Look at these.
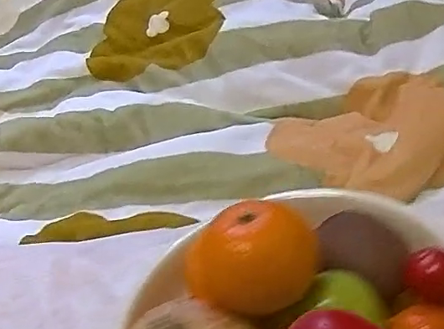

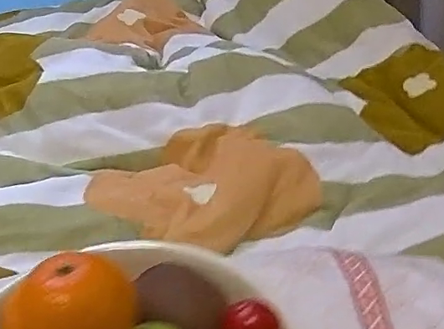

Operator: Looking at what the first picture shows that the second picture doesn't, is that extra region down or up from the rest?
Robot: Down.
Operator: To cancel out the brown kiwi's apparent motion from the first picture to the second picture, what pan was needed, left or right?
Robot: Left.
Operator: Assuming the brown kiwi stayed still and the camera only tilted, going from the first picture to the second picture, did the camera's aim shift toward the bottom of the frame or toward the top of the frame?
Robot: Toward the top of the frame.
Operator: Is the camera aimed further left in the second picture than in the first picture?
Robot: No.
